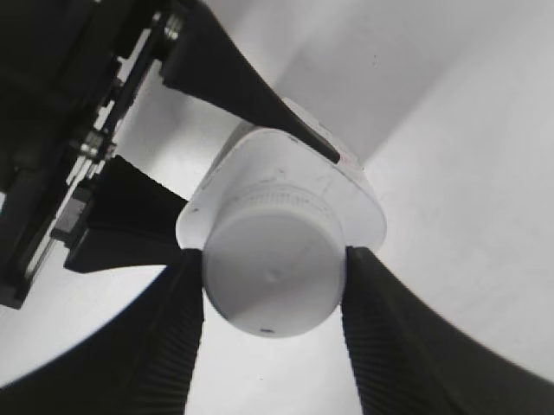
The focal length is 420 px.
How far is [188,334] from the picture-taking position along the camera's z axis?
100 mm

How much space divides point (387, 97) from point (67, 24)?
0.149 meters

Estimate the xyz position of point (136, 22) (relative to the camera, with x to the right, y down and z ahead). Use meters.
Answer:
(-0.040, -0.048, 0.120)

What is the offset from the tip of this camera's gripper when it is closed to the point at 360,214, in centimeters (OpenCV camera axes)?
(2.7, -1.8, 1.1)

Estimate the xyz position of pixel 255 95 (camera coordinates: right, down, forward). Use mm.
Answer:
(-7, -29, 128)

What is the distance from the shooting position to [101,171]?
0.512 ft

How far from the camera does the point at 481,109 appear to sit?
20.7cm

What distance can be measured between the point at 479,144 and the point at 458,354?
0.165 meters

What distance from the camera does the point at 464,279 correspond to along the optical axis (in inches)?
9.18

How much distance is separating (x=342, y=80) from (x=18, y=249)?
0.153 meters

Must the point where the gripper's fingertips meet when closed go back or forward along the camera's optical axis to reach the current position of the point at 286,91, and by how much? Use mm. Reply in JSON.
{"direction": "forward", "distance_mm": 90}

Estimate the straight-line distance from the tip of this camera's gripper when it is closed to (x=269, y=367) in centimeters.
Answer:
16.1

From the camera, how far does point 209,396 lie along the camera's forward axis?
10.62 inches

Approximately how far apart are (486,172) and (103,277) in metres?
0.219

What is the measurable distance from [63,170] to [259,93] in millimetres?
66

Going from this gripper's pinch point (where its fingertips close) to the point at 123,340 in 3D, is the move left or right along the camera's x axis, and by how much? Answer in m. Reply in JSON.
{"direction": "left", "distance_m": 0.026}

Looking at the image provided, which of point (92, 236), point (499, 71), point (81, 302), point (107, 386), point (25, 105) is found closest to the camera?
point (107, 386)

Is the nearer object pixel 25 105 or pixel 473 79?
pixel 25 105

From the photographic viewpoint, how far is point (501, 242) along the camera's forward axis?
0.740ft

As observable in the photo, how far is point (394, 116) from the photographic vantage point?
0.211 metres

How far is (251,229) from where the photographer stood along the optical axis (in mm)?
104

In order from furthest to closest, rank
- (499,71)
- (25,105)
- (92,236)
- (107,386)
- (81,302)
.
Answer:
(81,302)
(499,71)
(92,236)
(25,105)
(107,386)

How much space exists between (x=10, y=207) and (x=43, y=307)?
165mm

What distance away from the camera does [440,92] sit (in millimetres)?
206

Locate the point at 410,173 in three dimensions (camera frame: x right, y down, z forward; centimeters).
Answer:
(6.8, -1.0, 21.9)

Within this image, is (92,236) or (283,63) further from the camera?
(283,63)

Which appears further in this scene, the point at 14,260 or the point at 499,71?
the point at 499,71
